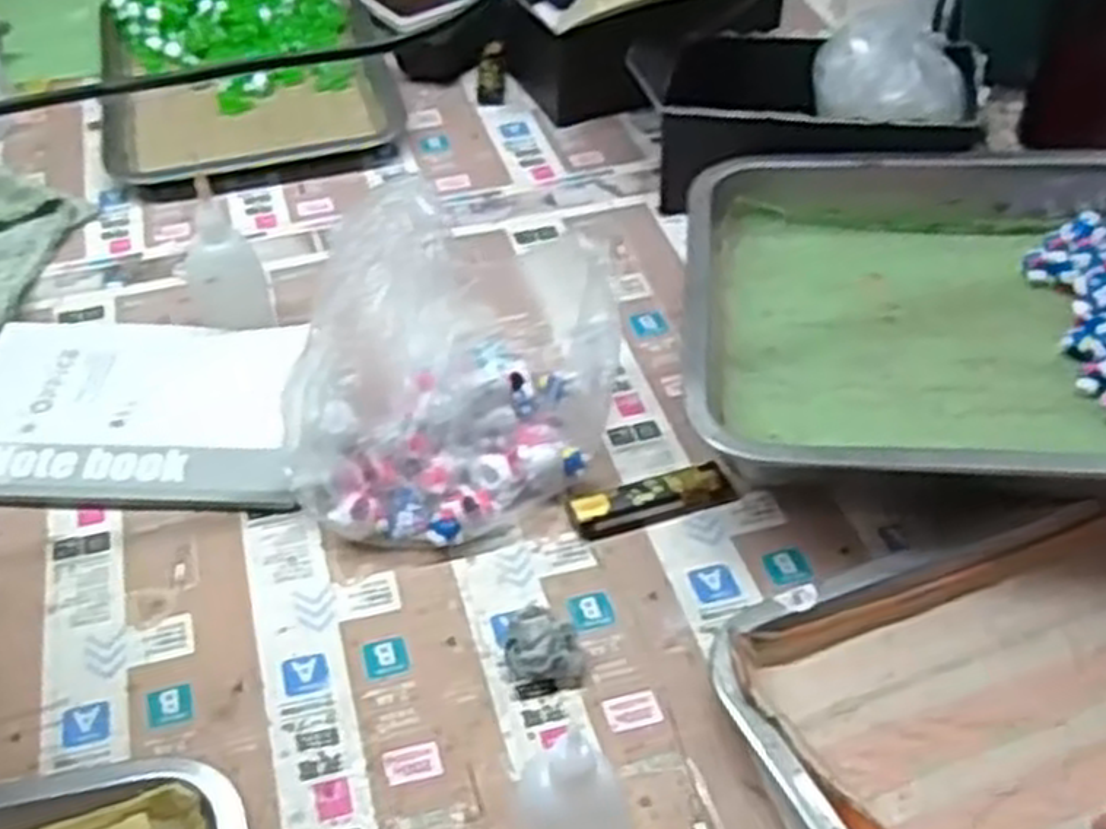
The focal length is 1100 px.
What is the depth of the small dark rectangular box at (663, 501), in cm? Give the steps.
Opposite edges: (572, 523), (732, 482)
Physical size ≈ 8.0 cm
Size in pixels = √((732 - 572)² + (523 - 482)²) = 165 px
Depth = focal length · physical size / size in pixels = 1100 · 8.0 / 165 = 53.3 cm
